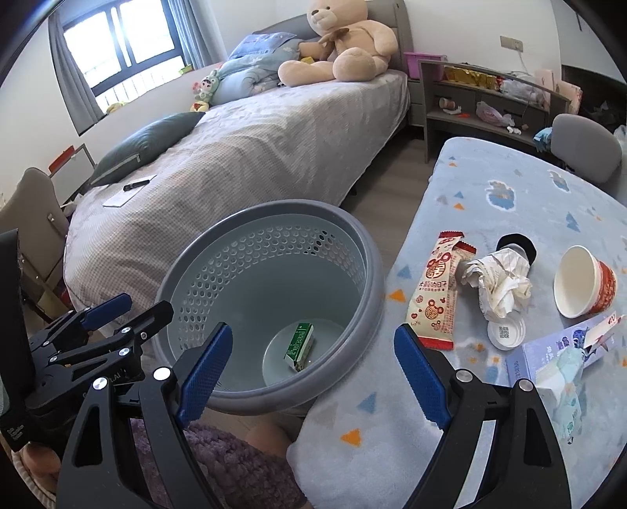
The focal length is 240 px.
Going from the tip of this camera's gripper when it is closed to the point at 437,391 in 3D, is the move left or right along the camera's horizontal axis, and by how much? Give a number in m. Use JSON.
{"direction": "right", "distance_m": 0.043}

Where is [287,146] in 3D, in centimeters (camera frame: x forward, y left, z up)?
(59.7, 7.4, 31.4)

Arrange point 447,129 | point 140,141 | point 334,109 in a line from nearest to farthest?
point 140,141, point 334,109, point 447,129

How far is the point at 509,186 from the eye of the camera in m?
0.29

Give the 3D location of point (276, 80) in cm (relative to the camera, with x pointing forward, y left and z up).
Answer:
(128.8, 26.2, 125.1)

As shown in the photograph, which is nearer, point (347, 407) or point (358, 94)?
point (347, 407)

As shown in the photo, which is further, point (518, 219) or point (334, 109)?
point (334, 109)

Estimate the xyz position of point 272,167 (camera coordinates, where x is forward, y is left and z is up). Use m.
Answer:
(0.580, 0.106, 0.243)

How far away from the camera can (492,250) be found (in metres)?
0.22

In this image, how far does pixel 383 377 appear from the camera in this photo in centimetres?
17.1

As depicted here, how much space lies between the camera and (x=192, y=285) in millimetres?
308

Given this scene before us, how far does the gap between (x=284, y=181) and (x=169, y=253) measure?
0.36m

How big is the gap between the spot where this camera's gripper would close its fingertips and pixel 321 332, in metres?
0.31

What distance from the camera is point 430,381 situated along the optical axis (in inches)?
2.96

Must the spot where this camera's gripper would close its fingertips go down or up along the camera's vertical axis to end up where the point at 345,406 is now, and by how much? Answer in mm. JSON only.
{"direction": "down", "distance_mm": 75}

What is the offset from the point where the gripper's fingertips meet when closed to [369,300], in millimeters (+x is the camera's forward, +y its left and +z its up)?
(57, -43, 6)

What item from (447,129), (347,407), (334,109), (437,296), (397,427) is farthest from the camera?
(447,129)

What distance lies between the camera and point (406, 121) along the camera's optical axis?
1.30 meters

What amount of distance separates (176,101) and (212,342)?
2.13 m

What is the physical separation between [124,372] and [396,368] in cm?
19.0

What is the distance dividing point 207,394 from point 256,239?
289mm

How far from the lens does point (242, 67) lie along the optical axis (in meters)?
1.20

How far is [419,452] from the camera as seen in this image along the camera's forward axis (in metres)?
0.12

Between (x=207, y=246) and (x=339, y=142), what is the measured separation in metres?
0.65

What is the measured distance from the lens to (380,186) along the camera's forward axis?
110.0 cm

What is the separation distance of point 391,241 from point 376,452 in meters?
0.80
